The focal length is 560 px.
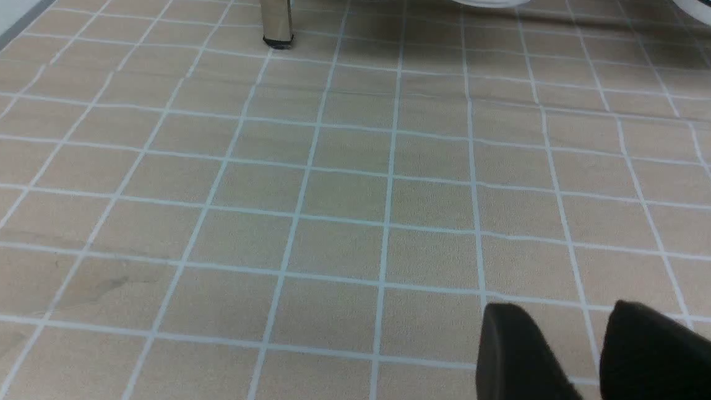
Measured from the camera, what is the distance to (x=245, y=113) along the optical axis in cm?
35.8

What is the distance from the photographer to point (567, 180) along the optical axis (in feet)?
1.07

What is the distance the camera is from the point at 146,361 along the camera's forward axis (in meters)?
0.23

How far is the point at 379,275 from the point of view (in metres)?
0.27

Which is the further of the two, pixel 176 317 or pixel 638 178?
pixel 638 178

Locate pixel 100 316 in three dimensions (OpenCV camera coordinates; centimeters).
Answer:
(-11.2, 5.1, 24.5)

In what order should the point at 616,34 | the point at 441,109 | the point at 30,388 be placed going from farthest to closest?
the point at 616,34, the point at 441,109, the point at 30,388

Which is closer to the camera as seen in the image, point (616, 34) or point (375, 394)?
point (375, 394)

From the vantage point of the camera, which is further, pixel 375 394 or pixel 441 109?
pixel 441 109

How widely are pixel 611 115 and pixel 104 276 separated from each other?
0.32 metres

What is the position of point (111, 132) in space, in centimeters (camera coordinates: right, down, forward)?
(-14.6, -4.0, 33.5)

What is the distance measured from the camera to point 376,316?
25.2 centimetres

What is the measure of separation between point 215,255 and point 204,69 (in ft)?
0.56

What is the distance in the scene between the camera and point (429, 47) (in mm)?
431

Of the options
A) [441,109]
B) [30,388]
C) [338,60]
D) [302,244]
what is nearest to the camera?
[30,388]

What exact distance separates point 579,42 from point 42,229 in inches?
15.73

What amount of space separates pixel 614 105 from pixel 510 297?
195mm

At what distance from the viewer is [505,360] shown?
0.09 m

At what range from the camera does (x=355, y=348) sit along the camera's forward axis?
9.42 inches

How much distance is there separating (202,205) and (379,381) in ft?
0.44

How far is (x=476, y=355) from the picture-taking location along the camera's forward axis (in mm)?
240

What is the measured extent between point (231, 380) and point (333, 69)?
0.802 feet

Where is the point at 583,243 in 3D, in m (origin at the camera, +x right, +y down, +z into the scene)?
(0.118, 0.023, 0.291)
